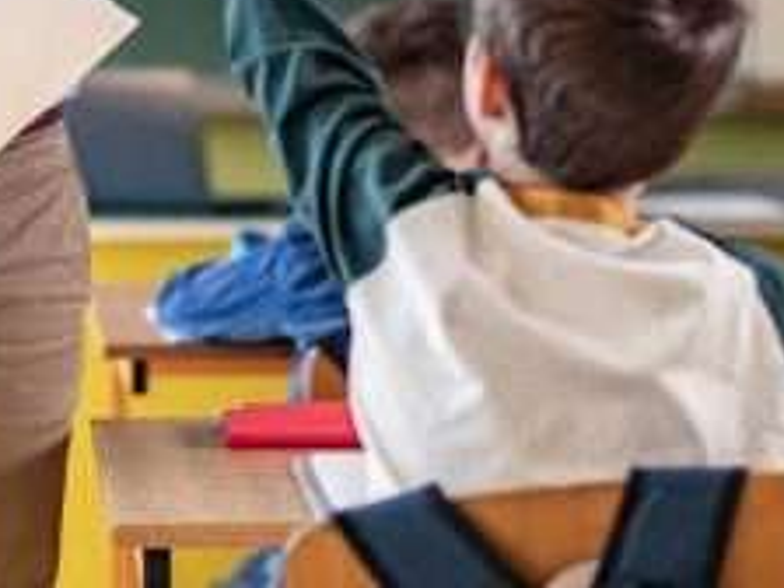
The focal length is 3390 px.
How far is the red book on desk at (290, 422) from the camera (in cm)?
347.6
